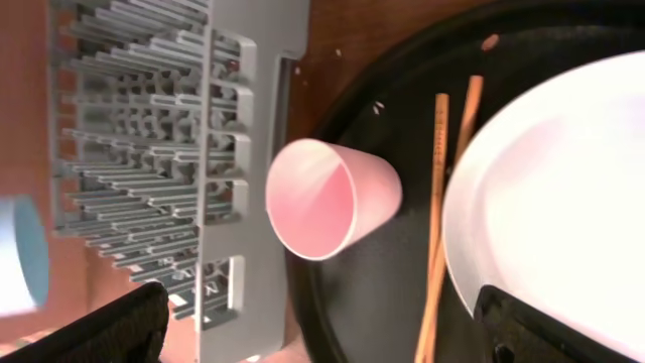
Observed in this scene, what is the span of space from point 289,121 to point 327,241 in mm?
157

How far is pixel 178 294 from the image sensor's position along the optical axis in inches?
15.41

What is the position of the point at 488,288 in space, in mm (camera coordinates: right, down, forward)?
(46, 30, 89)

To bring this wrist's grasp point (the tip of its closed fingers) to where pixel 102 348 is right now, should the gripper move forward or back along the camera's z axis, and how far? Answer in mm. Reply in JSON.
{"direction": "back", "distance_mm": 27}

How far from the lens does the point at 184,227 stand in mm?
450

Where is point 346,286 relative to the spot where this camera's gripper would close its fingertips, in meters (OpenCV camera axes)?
(0.024, 0.062, 0.205)

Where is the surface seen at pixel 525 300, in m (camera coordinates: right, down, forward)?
(0.132, 0.077, 0.208)

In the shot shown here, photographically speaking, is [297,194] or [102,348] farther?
[297,194]

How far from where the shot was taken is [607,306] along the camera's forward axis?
0.182 metres

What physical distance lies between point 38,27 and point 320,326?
68.9 cm

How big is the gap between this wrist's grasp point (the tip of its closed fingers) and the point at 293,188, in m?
0.145

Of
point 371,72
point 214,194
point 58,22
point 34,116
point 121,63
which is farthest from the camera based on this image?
point 34,116

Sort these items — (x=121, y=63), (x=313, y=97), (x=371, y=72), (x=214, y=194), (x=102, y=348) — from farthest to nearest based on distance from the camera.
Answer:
(x=121, y=63)
(x=313, y=97)
(x=214, y=194)
(x=371, y=72)
(x=102, y=348)

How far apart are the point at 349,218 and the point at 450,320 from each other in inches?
4.18

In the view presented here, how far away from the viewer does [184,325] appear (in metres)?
0.495

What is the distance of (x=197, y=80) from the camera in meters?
0.427

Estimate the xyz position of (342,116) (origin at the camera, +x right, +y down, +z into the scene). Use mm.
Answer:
(19, -55, 282)

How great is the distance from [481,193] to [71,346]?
0.223m

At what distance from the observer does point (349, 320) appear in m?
0.299

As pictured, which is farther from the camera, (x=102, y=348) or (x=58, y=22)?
(x=58, y=22)

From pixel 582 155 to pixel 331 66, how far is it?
0.666 feet

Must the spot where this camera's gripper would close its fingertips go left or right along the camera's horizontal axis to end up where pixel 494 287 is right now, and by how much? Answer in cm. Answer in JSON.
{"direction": "right", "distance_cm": 4.7}

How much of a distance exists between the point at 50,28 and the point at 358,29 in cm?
55.6

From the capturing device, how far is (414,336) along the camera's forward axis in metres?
0.259

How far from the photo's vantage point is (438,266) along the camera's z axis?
0.766 ft

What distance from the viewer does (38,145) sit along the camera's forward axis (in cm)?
60.3

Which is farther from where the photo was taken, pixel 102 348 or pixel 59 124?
pixel 59 124
